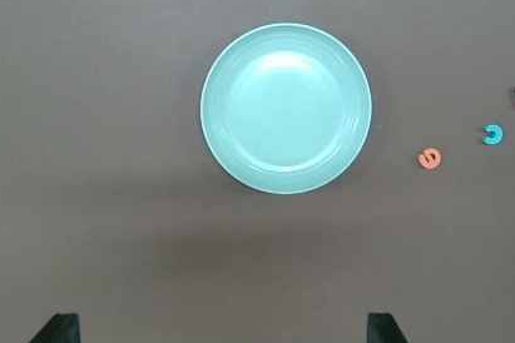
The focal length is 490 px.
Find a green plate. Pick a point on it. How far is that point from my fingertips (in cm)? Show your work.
Where the fingertips would meet: at (225, 324), depth ≈ 16.4 cm
Green plate: at (286, 98), depth ≈ 57.5 cm
Forward = object depth - fingertip depth = 57.5 - 16.4 = 41.1 cm
Right of the fingertips ≈ 4.6 cm
Down from the fingertips ≈ -11.2 cm
Total distance = √(forward² + right² + down²) = √(41.1² + 4.6² + (-11.2)²) = 42.8 cm
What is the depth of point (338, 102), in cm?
57.6
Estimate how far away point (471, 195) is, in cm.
60.9
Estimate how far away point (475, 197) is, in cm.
60.9
